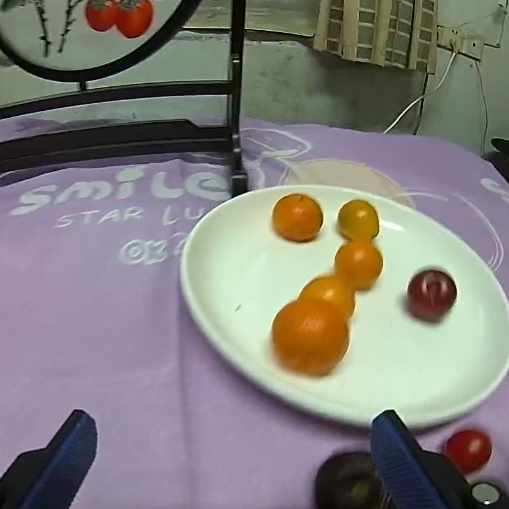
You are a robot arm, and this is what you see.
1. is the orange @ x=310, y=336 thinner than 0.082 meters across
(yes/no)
yes
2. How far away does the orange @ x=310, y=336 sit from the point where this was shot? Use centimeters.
21.2 centimeters
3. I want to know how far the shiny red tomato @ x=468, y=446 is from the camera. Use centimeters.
17.6 centimeters
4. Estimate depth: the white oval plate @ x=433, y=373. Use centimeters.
23.5 centimeters
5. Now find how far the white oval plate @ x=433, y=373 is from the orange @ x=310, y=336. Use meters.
0.099 meters
